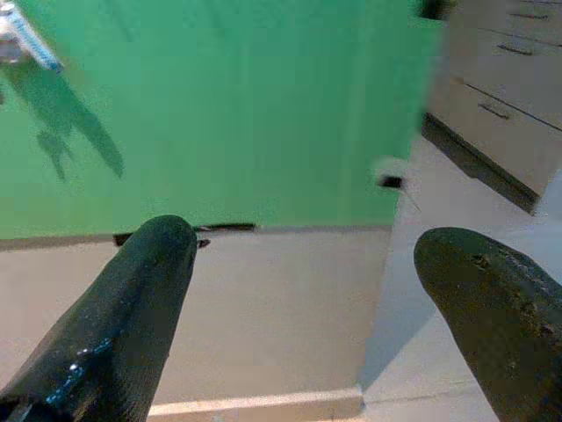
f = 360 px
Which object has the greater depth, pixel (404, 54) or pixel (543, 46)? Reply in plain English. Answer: Between pixel (543, 46) and pixel (404, 54), the one that lies farther from the camera is pixel (543, 46).
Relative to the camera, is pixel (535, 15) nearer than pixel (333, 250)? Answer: nope
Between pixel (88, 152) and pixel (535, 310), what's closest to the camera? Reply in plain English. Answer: Between pixel (88, 152) and pixel (535, 310), the one closer to the camera is pixel (535, 310).
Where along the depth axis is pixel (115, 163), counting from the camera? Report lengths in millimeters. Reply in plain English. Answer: The camera sees pixel (115, 163) at a depth of 391 mm.
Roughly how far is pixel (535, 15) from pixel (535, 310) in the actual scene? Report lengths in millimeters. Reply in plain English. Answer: The segment joining pixel (535, 15) and pixel (535, 310) has a length of 1439 mm.
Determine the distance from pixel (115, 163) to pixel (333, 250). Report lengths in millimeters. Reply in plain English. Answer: In the real scene, pixel (115, 163) and pixel (333, 250) are separated by 290 mm, point to point.
